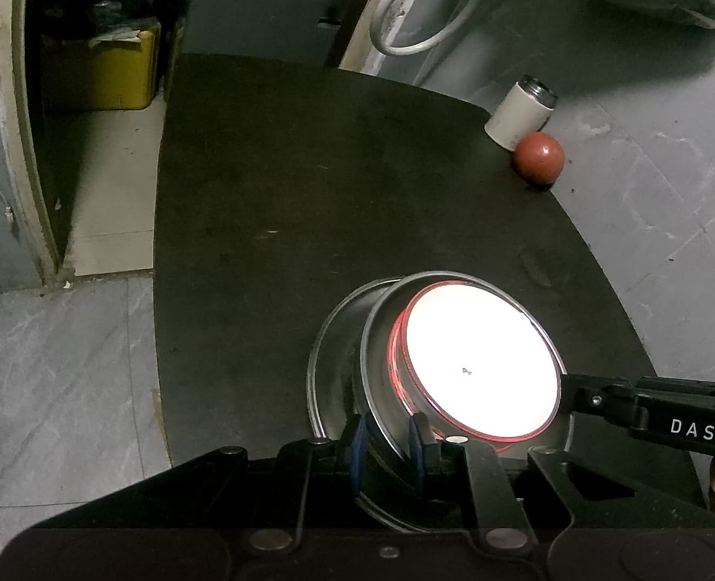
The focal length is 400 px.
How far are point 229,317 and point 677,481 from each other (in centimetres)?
45.9

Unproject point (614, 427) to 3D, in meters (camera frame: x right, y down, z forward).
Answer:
(0.234, 0.123, 0.298)

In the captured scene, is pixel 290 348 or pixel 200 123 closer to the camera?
pixel 290 348

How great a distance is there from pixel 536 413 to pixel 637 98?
0.458 meters

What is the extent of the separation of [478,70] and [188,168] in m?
0.569

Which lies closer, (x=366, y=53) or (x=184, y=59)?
(x=184, y=59)

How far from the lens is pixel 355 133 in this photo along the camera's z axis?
40.5 cm

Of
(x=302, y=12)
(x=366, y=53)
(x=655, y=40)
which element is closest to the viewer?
(x=655, y=40)

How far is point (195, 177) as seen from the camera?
0.290m

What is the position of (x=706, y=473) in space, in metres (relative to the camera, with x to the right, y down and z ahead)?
(0.406, 0.206, 0.297)

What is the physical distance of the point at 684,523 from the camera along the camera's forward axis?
0.045 m

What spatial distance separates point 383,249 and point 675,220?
1.155 feet

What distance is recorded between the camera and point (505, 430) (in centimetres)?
15.4

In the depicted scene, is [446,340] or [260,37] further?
[260,37]

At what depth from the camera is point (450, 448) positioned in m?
0.100

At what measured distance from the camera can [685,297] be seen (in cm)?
34.7

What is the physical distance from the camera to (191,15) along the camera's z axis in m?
0.810

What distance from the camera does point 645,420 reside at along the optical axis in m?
0.145

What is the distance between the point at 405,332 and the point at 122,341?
98.5cm

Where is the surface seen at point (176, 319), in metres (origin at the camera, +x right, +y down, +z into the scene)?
(-0.108, 0.016, 0.222)

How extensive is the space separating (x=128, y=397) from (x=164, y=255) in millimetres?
790

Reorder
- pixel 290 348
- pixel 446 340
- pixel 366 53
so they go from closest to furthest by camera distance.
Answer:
pixel 446 340
pixel 290 348
pixel 366 53

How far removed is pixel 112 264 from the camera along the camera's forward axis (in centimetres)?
103.2
